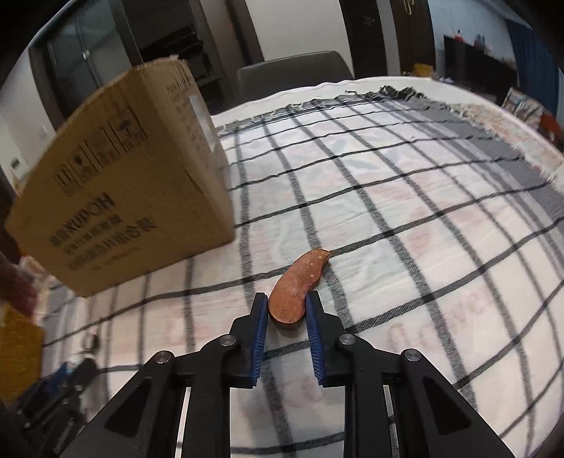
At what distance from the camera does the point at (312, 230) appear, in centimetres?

~16.3 cm

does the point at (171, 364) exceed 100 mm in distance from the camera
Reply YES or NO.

NO

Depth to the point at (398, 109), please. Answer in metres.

~0.292 m

